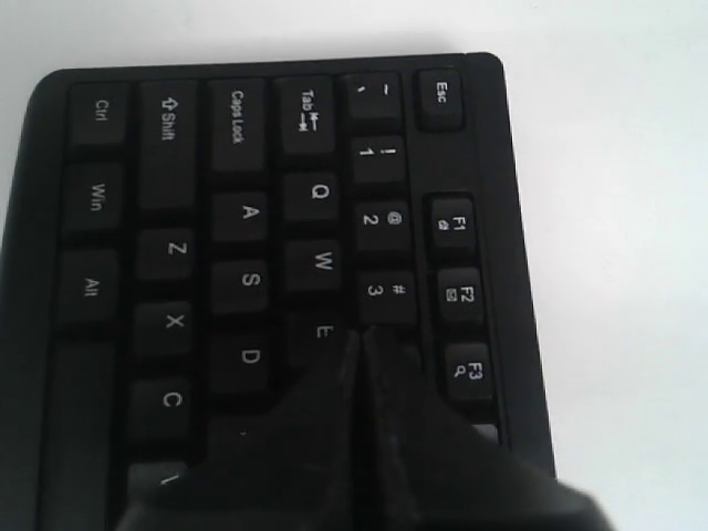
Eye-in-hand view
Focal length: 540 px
Query: Tell me the distance from the viewpoint to the keyboard located at <212, 218>.
1) 6 inches
2) 17 inches
3) 10 inches
4) 3 inches
Result: 1
Query: In the picture from the camera on the wrist, what's the up/down difference between the keyboard located at <212, 218> and the gripper's direction line?
1) 1 inch down
2) 1 inch up
Result: 2
Query: so is the keyboard located at <212, 218> left of the tool tip or what
1) No
2) Yes
Result: 2
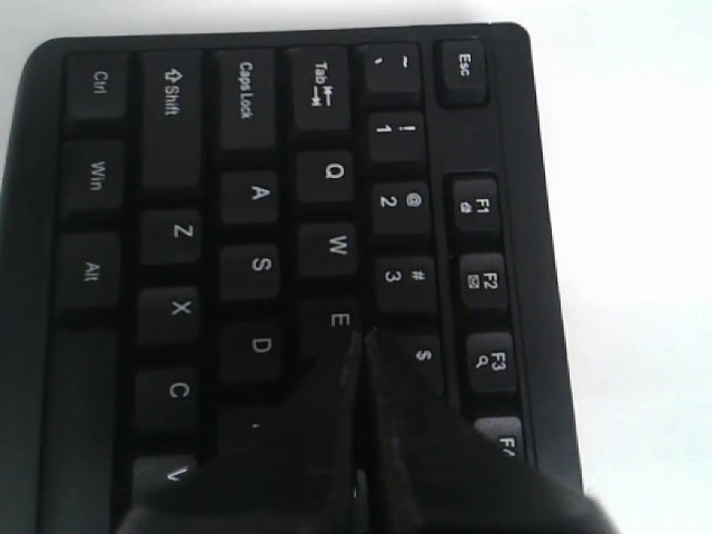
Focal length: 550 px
Query: Tell me the distance from the viewpoint to the keyboard located at <226, 203>.
1) 3 inches
2) 5 inches
Result: 2
Query: so is the keyboard located at <226, 203> left of the tool tip or what
1) Yes
2) No
Result: 1
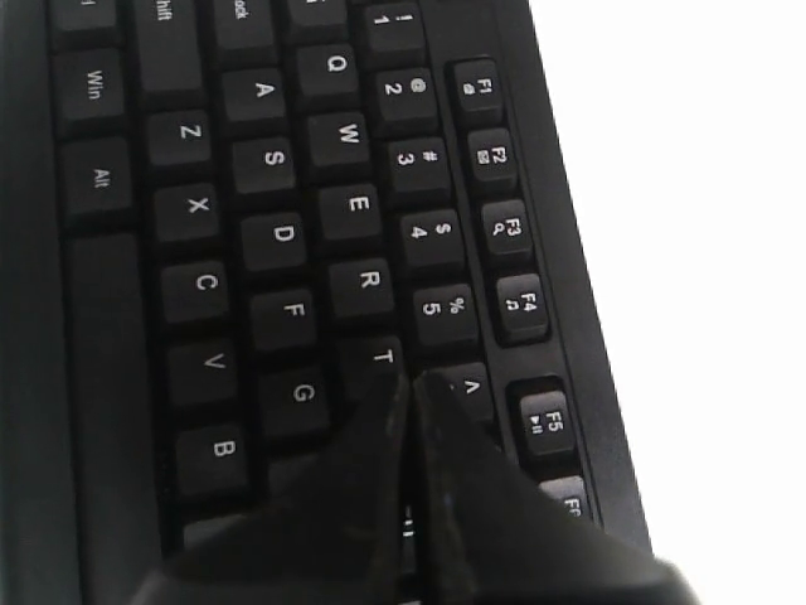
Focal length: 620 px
Query: Tell me the distance from the viewpoint to the keyboard located at <272, 204>.
1) 6 inches
2) 19 inches
3) 11 inches
Result: 1
Query: so is the keyboard located at <272, 204> left of the tool tip or what
1) No
2) Yes
Result: 2
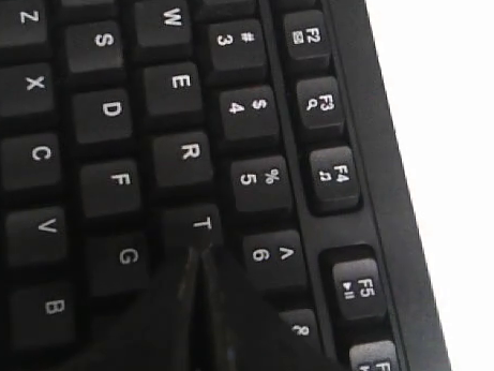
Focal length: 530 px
Query: Tell me the distance from the viewpoint to the keyboard located at <89, 104>.
1) 5 inches
2) 21 inches
3) 3 inches
4) 11 inches
Result: 1
Query: so is the keyboard located at <89, 104> left of the tool tip or what
1) No
2) Yes
Result: 2
